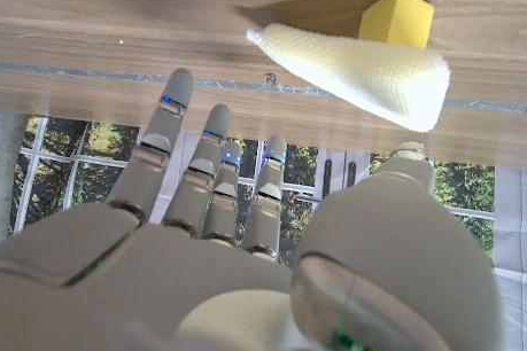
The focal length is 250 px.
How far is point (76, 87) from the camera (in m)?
0.340
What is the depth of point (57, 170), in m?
0.574
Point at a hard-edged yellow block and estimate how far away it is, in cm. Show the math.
Position in the image: (397, 16)
Edges: (366, 10), (431, 21)
Size in pixels = √((431 − 366)² + (21 − 10)²) = 66 px
Actual size ≈ 3.2 cm
Depth = focal length × actual size / size in pixels = 250 × 3.2 / 66 = 12.1 cm
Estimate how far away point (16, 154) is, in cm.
59.0
